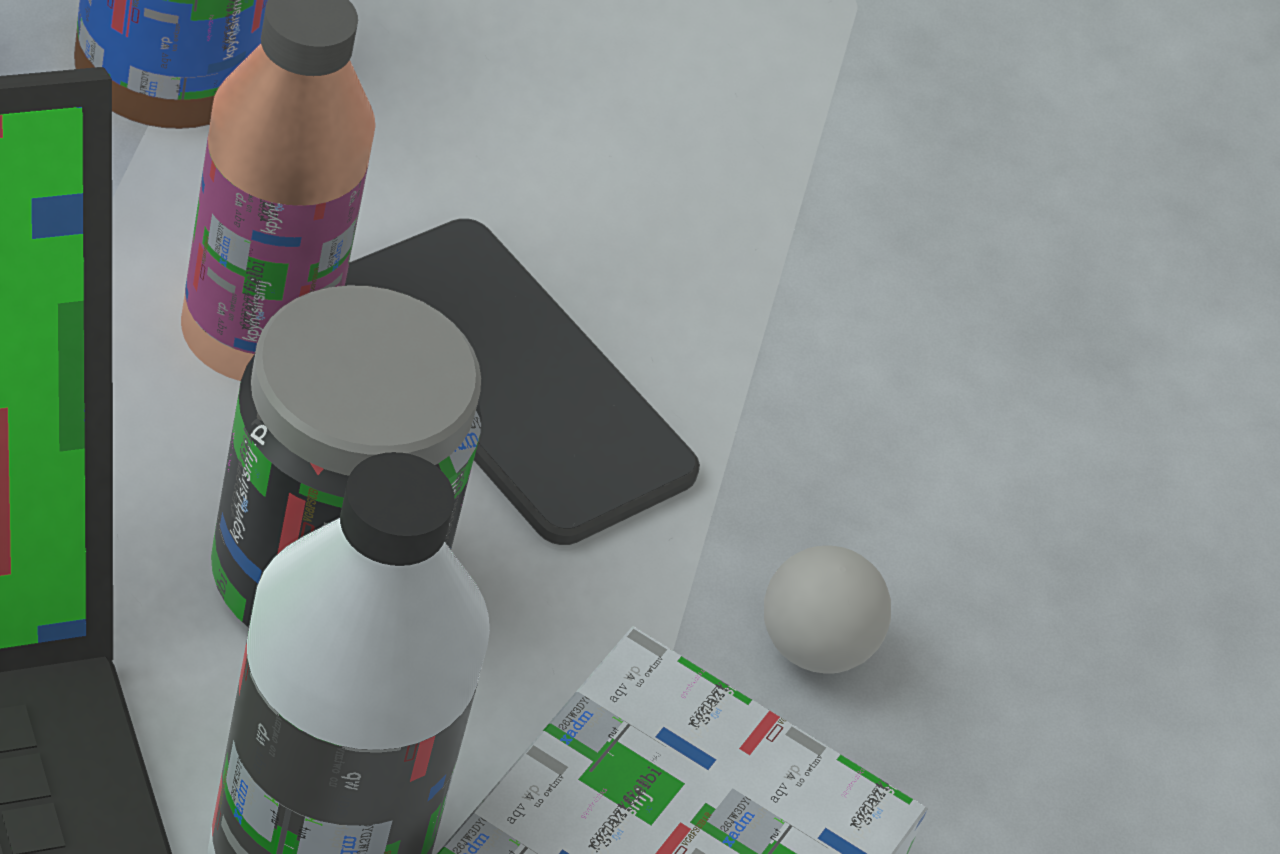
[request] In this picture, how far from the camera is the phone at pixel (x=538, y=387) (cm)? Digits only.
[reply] 124
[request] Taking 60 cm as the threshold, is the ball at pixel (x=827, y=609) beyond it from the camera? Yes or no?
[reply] yes
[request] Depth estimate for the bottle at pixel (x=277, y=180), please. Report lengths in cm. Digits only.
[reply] 115
